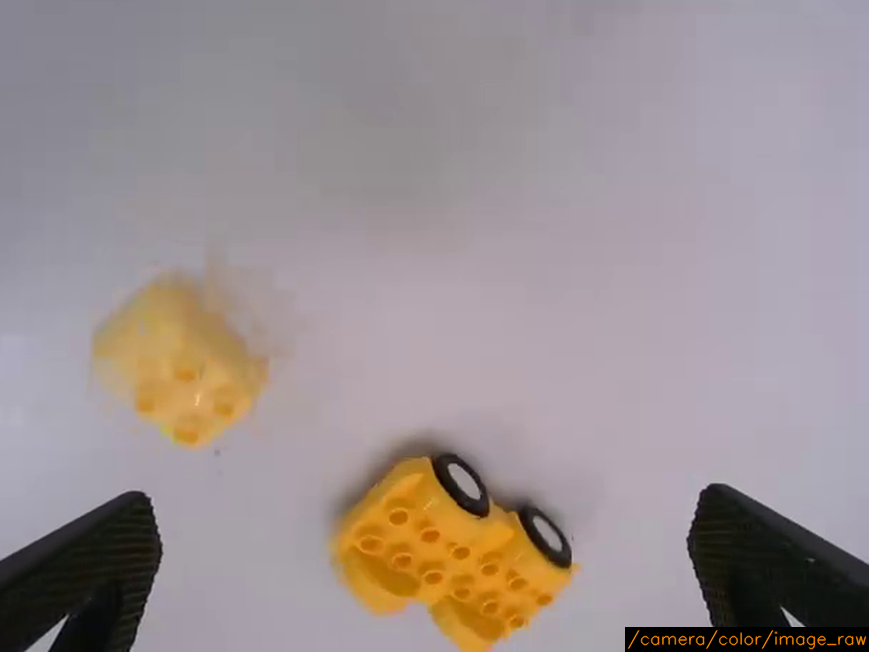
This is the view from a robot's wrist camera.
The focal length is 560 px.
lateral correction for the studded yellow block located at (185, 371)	Left
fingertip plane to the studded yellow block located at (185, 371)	7.2 centimeters
